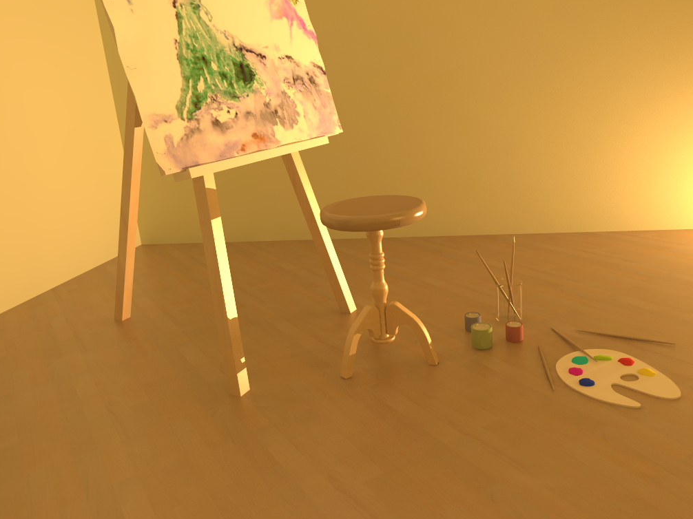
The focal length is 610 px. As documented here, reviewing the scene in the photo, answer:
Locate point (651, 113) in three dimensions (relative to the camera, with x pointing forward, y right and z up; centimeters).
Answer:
(320, 160, 77)

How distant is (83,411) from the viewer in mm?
1976

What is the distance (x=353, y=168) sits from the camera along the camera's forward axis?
3.68m

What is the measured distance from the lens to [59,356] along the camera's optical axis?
2434 millimetres

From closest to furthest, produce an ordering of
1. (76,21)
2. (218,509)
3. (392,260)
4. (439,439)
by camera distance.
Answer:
(218,509)
(439,439)
(392,260)
(76,21)

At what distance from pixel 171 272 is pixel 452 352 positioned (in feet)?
6.23

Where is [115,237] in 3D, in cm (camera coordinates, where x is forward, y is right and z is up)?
(392, -148, 14)

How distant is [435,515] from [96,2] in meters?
3.67

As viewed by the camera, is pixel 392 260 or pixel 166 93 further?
pixel 392 260

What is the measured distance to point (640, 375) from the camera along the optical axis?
1.86m

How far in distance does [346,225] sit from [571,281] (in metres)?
1.33

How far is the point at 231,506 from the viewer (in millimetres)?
1453

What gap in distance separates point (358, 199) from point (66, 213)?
2.15m

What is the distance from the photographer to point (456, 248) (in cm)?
339

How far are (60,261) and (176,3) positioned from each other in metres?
2.06

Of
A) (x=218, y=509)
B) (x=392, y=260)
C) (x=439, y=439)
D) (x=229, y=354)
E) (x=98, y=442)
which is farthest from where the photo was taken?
(x=392, y=260)

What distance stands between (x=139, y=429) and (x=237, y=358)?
359 mm

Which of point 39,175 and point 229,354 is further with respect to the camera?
point 39,175

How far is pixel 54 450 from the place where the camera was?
1.76m

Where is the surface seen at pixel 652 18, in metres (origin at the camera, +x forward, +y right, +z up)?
(3.08, 1.54, 1.21)

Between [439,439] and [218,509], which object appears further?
[439,439]

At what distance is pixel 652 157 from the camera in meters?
3.26

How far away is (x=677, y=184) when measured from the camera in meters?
3.27
